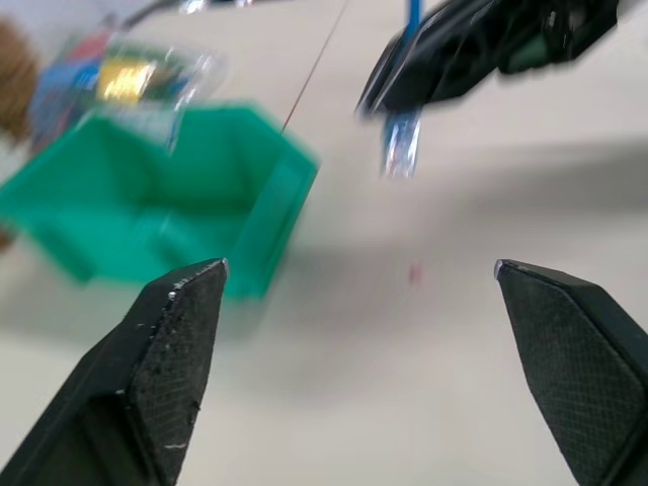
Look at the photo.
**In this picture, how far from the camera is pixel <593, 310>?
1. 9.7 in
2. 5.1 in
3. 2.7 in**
3

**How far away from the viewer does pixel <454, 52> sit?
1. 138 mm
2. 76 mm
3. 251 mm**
1

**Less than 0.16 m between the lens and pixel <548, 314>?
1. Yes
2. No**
1

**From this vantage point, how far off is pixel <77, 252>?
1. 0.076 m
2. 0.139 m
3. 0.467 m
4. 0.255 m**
4

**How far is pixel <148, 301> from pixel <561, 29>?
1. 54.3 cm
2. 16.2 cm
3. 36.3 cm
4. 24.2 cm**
2

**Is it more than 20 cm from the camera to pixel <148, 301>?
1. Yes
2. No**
2

